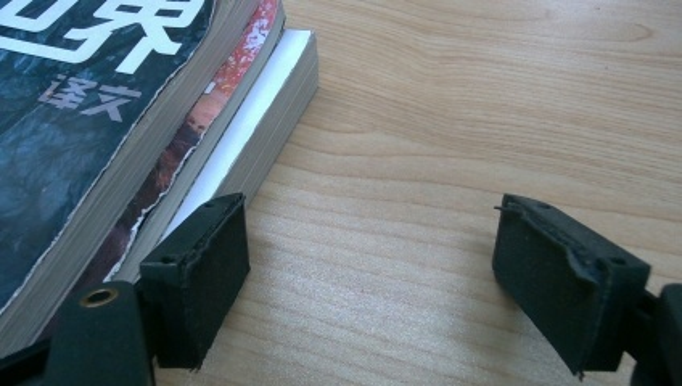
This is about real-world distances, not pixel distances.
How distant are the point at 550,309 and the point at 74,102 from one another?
12.4 cm

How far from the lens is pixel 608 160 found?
0.397 feet

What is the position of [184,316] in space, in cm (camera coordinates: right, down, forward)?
(-2.7, 2.1, 6.0)

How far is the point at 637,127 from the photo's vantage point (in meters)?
0.128

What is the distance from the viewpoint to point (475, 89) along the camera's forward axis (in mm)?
138

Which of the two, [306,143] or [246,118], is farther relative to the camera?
[306,143]

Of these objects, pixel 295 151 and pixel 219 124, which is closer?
pixel 219 124

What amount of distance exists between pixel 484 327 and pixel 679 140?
0.103 meters

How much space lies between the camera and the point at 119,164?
3.27 inches

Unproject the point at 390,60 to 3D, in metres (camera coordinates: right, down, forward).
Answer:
(0.021, -0.056, 0.147)

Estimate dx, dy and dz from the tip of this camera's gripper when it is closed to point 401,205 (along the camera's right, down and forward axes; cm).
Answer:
(1.1, -0.3, 0.1)

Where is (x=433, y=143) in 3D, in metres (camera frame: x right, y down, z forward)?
(0.033, -0.017, 0.125)

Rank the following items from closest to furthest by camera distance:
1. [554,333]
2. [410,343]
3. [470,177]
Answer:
1. [554,333]
2. [410,343]
3. [470,177]

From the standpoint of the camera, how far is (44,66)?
101 mm

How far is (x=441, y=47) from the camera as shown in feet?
0.494

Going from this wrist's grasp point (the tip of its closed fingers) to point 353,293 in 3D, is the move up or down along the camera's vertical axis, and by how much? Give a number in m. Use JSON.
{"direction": "down", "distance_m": 0.022}

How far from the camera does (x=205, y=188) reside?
9.5 centimetres

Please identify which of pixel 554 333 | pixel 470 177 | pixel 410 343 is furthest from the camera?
pixel 470 177

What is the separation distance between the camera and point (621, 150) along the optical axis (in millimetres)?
123

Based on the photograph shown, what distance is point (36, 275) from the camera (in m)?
0.070

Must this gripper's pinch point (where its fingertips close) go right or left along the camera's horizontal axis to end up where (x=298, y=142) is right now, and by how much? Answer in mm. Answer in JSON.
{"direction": "left", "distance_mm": 24}

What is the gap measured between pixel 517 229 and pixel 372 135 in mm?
63

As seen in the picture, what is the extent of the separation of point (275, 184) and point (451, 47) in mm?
97

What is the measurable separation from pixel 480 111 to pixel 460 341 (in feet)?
0.274

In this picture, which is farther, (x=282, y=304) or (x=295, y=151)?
(x=295, y=151)

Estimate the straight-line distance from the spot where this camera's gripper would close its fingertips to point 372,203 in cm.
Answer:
0.4

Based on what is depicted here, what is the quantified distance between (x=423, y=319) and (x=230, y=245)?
0.184 feet
